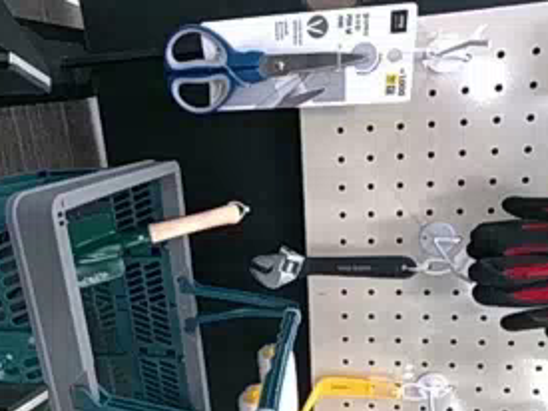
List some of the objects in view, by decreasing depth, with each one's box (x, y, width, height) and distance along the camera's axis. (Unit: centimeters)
metal pegboard hook: [409, 221, 61, 62], 44.2 cm
metal pegboard hook: [422, 26, 68, 48], 39.7 cm
green garden trowel: [70, 202, 179, 85], 38.8 cm
blue-handled scissors: [165, 26, 202, 88], 36.1 cm

